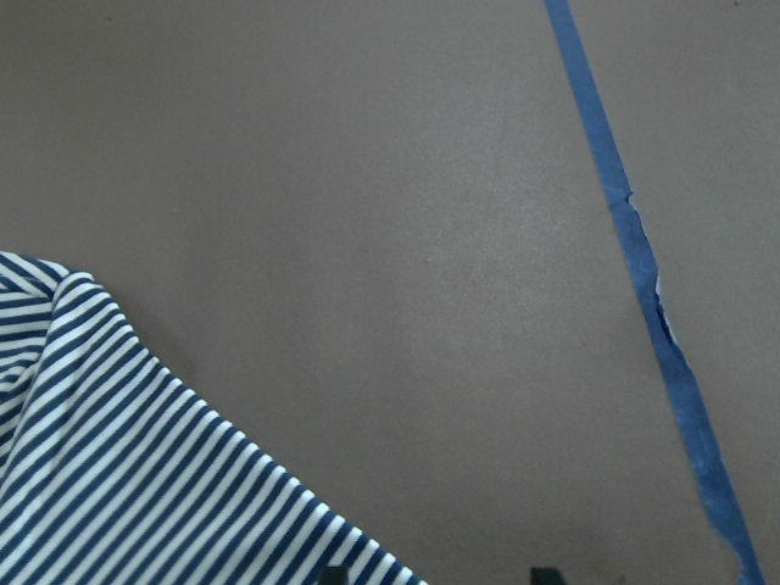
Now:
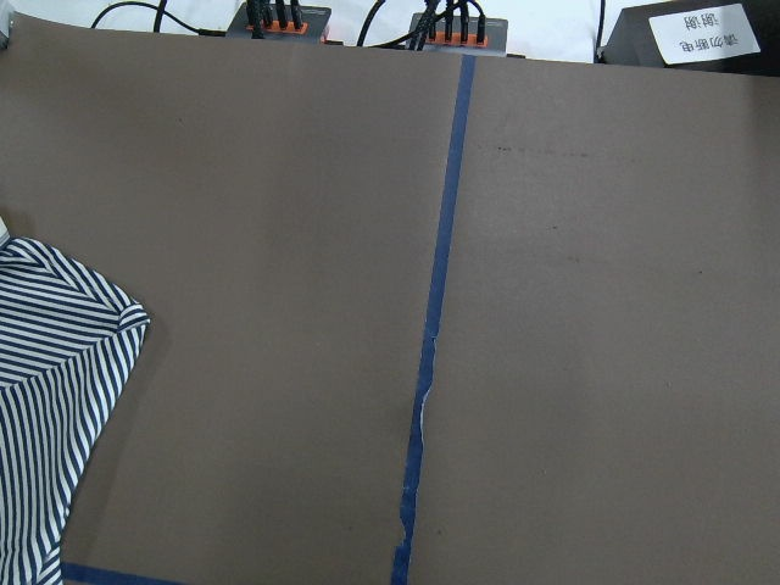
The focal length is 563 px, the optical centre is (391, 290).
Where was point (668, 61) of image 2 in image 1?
out of view
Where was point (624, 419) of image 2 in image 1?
out of view
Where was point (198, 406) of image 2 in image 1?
[234, 425]
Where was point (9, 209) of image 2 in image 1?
out of view
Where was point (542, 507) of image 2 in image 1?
out of view
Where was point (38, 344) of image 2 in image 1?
out of view
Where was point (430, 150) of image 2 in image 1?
out of view
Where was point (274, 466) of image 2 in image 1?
[420, 496]
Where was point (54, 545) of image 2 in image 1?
out of view
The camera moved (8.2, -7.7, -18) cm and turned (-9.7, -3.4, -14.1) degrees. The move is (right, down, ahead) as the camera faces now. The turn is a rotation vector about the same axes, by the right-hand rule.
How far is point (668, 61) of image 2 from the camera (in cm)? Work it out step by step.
Match in image 1: out of view, so can't triangulate
Depth by eye ≈ 45.9 cm
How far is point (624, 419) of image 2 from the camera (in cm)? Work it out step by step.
Match in image 1: out of view, so can't triangulate
Depth by eye ≈ 35.6 cm
